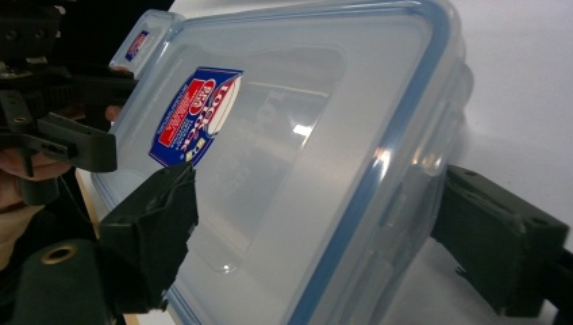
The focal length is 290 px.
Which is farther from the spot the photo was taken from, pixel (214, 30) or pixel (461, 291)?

Pixel (214, 30).

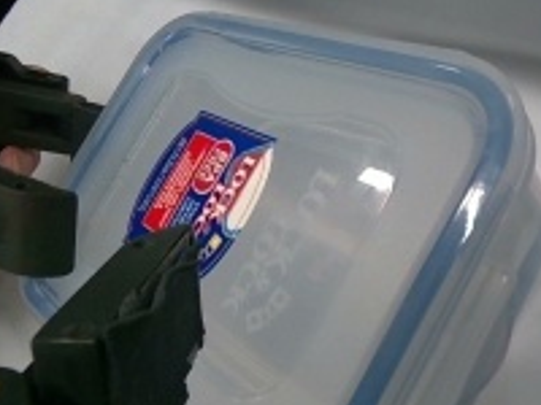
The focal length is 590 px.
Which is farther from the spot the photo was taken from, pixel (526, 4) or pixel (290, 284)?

Pixel (526, 4).

